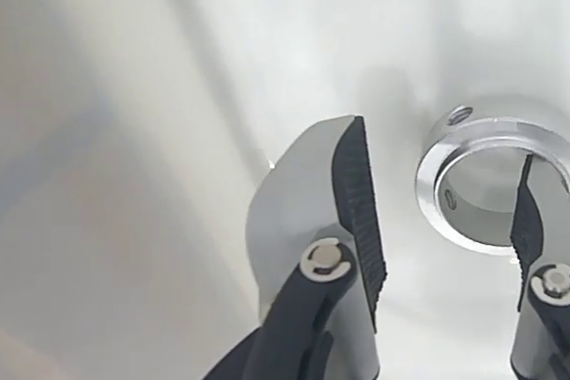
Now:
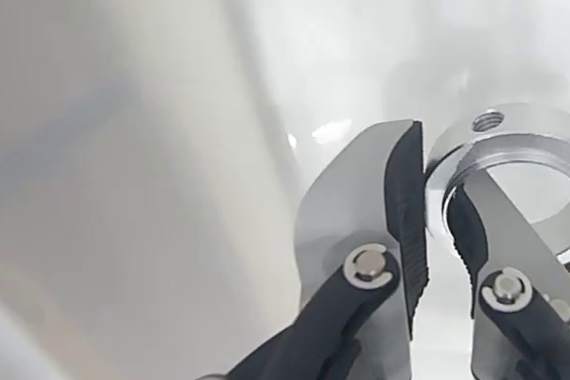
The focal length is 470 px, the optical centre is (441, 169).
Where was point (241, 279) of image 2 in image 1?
[238, 304]
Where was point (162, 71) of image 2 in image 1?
[135, 99]
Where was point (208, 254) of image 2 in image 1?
[200, 280]
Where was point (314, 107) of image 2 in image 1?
[289, 128]
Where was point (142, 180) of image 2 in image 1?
[122, 210]
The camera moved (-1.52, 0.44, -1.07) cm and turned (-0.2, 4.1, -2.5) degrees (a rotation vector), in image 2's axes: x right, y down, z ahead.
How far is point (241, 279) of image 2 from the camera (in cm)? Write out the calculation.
In image 1: (238, 304)
Lens distortion: small
Corrected for the turn = (238, 304) rotated by (0.2, -4.1, 2.5) degrees = (191, 297)
Shift in x = 191 − 241 = -50 px
Pixels from centre = 191 − 441 = -250 px
Depth = (focal length × move right − pixels from centre × move ahead) / shift = (470 × (-1.52) − (-250) × (-1.07)) / (-50) = (-714.4 − 267.5) / (-50) = -981.9 / (-50) = 19.6 cm
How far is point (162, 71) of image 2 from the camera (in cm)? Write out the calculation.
In image 1: (135, 99)
Lens distortion: too large to triangulate
Depth by eye ≈ 14.5 cm
